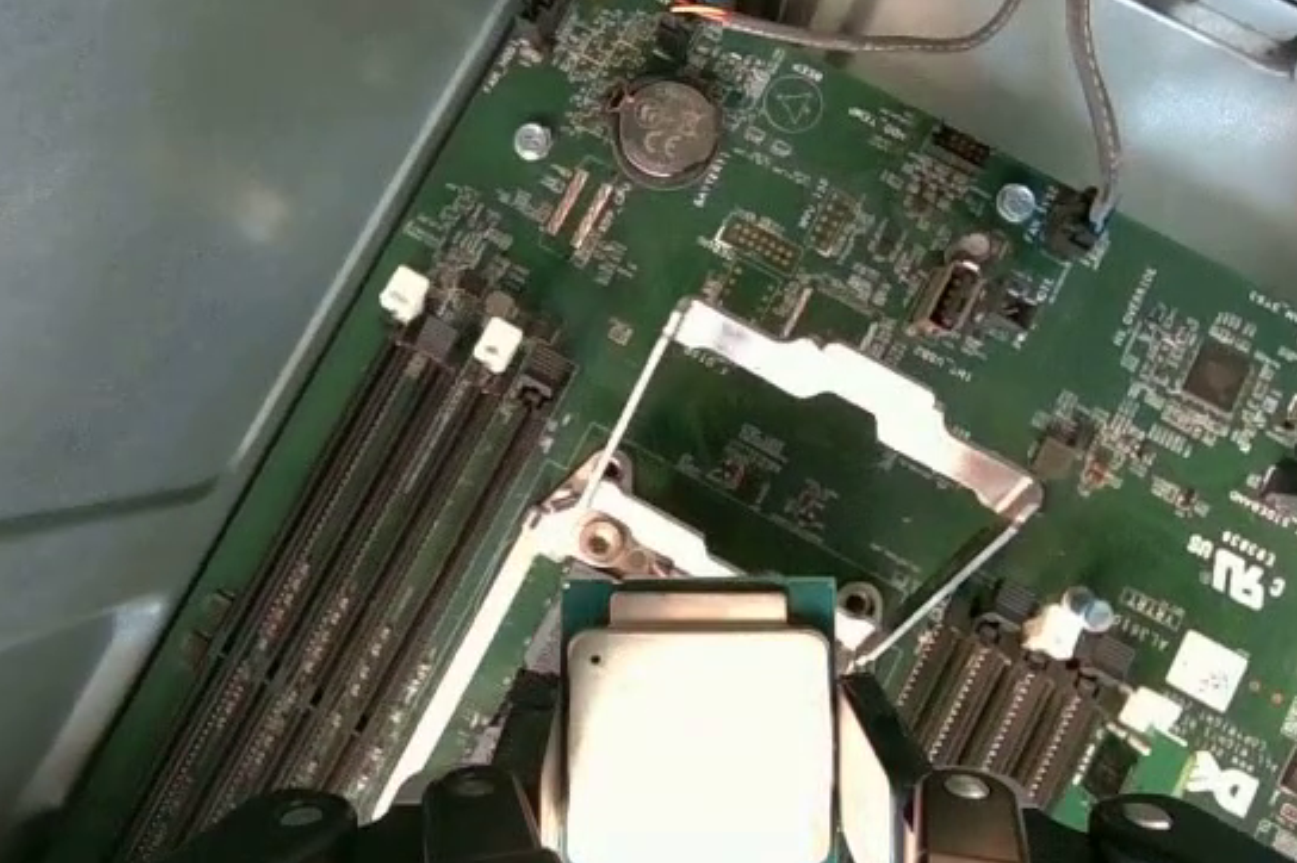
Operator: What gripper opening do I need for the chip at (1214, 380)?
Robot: 1.1 centimeters
